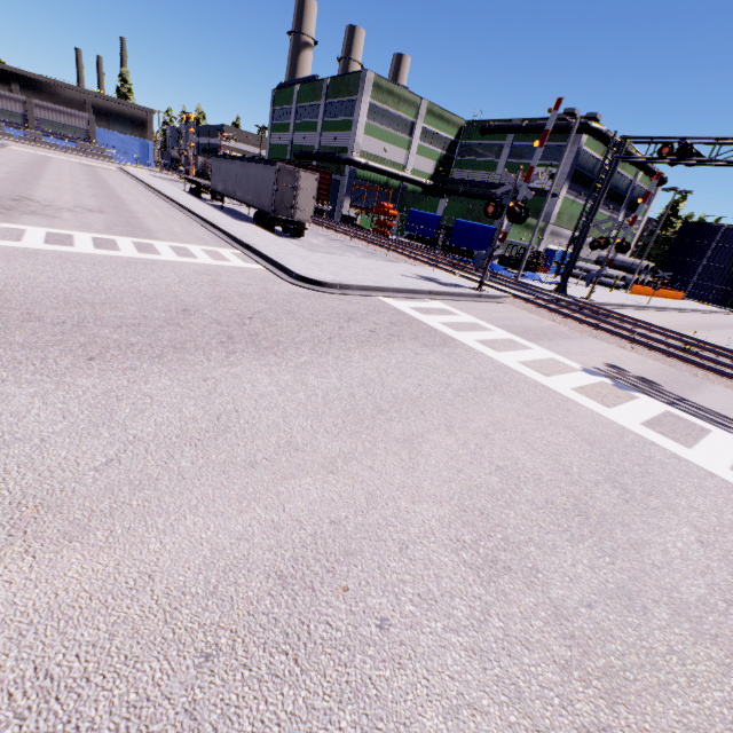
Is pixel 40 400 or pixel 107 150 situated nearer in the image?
pixel 40 400

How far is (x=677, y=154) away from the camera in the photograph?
17953 millimetres

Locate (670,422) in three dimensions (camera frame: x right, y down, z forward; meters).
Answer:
(6.32, 1.15, 7.62)

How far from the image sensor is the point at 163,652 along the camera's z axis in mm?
2217

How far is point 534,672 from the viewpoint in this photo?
2.57 metres

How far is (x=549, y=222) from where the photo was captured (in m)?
39.8

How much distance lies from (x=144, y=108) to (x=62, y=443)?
95.4 m

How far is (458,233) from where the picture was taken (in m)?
29.7

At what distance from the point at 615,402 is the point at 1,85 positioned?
9816 centimetres

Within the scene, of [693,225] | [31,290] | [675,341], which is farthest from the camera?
[693,225]

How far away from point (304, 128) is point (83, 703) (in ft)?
189

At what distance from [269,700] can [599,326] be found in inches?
654

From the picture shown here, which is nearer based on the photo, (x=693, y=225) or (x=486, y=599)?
(x=486, y=599)

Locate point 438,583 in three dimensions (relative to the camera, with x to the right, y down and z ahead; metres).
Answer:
(0.59, 1.80, 3.04)

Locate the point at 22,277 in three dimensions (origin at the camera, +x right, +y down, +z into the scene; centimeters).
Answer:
(-671, -173, 714)

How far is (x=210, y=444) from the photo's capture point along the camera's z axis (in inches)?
156

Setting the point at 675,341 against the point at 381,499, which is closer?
the point at 381,499

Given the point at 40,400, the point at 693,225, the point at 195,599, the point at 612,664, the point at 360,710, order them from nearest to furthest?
the point at 360,710 → the point at 195,599 → the point at 612,664 → the point at 40,400 → the point at 693,225

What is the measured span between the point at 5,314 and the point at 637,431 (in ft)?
35.6

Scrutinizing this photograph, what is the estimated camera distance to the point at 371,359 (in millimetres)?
7219

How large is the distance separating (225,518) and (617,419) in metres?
7.27

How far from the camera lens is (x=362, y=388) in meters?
5.96

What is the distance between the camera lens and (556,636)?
9.34ft
